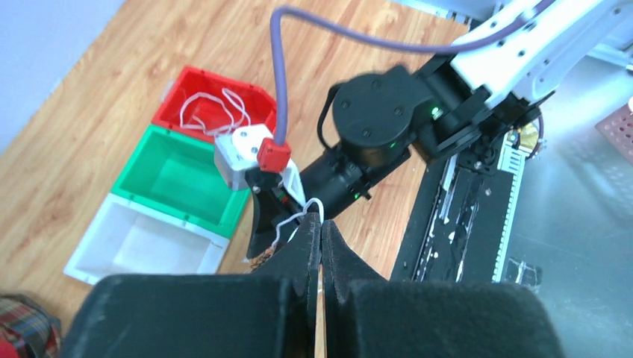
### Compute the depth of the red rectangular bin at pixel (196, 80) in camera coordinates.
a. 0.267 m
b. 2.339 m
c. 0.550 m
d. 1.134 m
c

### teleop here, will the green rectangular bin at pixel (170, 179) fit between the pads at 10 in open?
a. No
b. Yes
b

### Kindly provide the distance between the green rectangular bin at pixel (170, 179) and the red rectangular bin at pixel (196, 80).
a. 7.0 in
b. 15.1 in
a

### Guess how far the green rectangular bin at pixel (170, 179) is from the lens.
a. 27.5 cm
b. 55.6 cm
b

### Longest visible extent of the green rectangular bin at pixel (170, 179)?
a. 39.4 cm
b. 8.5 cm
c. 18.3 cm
c

